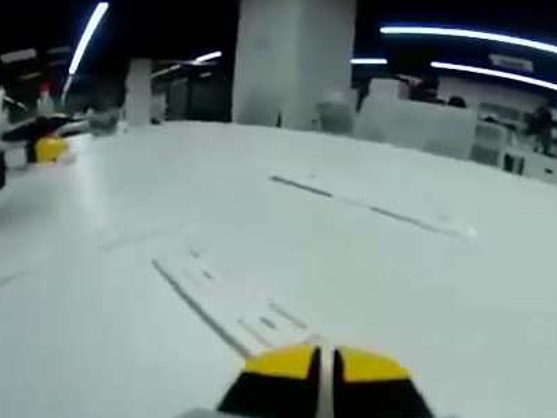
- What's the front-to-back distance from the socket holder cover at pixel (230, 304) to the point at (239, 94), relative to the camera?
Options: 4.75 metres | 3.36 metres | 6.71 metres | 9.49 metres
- 3.36 metres
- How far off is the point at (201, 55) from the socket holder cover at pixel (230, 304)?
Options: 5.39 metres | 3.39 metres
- 5.39 metres
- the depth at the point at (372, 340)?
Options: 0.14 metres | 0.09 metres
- 0.14 metres
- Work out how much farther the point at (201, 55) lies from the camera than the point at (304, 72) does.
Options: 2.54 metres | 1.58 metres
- 1.58 metres
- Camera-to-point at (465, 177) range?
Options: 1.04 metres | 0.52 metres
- 0.52 metres
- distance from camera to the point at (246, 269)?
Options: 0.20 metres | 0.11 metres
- 0.20 metres
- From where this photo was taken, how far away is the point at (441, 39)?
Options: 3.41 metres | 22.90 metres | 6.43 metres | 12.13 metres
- 3.41 metres
